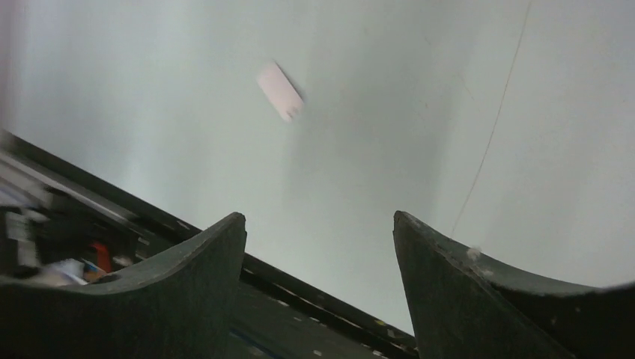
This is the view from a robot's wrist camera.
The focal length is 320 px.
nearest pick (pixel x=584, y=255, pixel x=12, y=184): pixel x=584, y=255
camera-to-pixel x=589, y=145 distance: 9in
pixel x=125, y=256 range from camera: 16in
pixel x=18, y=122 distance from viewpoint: 20in
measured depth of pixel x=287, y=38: 12in
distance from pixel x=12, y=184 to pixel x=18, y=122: 4in
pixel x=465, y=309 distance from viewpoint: 3in
